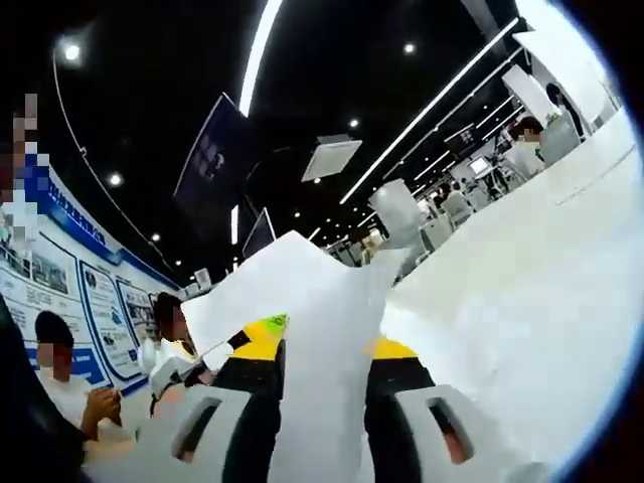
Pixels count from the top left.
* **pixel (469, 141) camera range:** 83.2 inches.
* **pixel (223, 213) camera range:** 30.4 inches.
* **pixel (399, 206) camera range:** 216.1 inches.
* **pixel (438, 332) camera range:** 7.7 inches.
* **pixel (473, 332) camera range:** 5.9 inches.
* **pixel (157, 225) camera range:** 109.5 inches.
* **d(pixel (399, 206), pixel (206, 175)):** 215.2 inches.
